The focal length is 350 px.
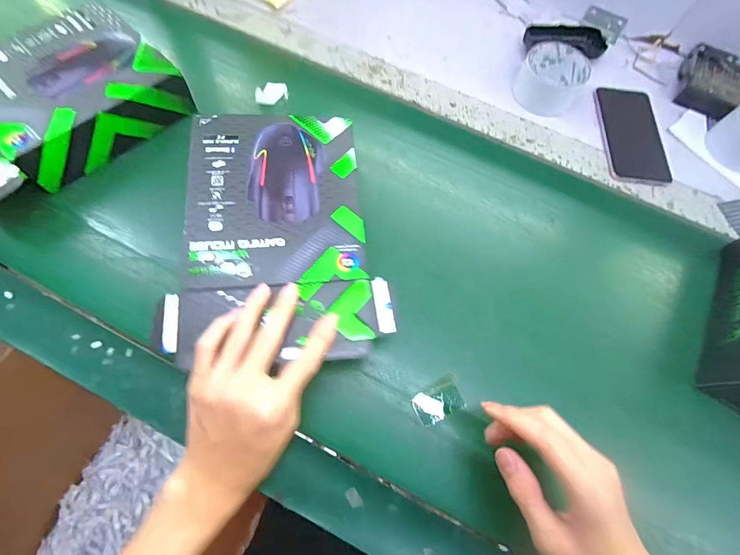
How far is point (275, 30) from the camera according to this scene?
48.8 cm

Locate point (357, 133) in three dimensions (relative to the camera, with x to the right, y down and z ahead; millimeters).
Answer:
(-15, -173, 426)

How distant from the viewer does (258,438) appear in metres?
0.250

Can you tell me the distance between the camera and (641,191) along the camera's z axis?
0.428 m

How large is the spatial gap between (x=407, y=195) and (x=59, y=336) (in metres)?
0.372

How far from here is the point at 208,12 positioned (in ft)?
1.617

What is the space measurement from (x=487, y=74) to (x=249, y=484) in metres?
0.555

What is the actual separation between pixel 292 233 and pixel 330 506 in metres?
0.232

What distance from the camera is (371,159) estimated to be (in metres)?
0.422

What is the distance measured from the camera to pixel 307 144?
1.154 ft

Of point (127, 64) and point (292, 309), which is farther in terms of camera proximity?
point (127, 64)

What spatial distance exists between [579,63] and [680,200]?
0.692ft

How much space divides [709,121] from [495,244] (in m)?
0.354

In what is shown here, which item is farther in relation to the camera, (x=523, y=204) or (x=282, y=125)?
(x=523, y=204)

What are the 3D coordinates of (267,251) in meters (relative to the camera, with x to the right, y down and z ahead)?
(-0.090, -0.023, 0.312)

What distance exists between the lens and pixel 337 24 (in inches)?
19.88

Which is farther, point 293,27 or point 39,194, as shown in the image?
point 293,27

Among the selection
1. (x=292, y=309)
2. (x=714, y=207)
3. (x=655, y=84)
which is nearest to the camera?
(x=292, y=309)

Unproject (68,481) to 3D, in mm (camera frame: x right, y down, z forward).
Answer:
(-660, 447, 777)

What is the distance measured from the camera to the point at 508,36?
1.699 ft

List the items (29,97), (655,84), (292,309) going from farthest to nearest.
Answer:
(655,84) → (29,97) → (292,309)

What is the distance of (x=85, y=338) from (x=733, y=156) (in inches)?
30.19

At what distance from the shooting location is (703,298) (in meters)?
0.384
